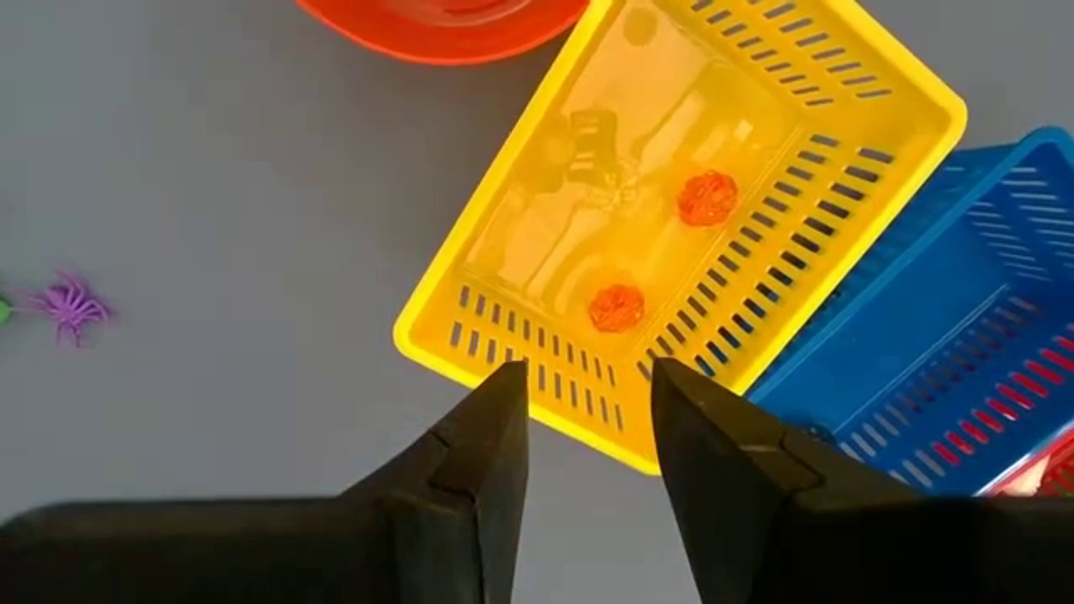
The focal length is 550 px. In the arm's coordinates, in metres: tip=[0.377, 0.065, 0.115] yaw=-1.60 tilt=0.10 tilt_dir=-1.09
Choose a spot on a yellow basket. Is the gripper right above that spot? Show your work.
Yellow basket: pixel (554, 200)
Spot straight below the gripper: (535, 260)
Gap right in the image ≈ 0.007 m
Gap up in the image ≈ 0.024 m
Image right, in the arm's axes = (cos(yaw), sin(yaw)) = (cos(-1.60), sin(-1.60)) = (-0.029, -1.000)
Image up, in the arm's axes = (-sin(yaw), cos(yaw)) = (1.000, -0.029)
Move = gap right · image right + gap up · image up = 0.007 · (-0.029, -1.000) + 0.024 · (1.000, -0.029) = (0.024, -0.008) m
Goal = tip + move = (0.377, 0.065) + (0.024, -0.008) = (0.401, 0.057) m
Distance to move = √(0.024² + (-0.008)²) = 0.025 m
Lined up (within 0.02 m)? 0.025 ≥ 0.02, so no
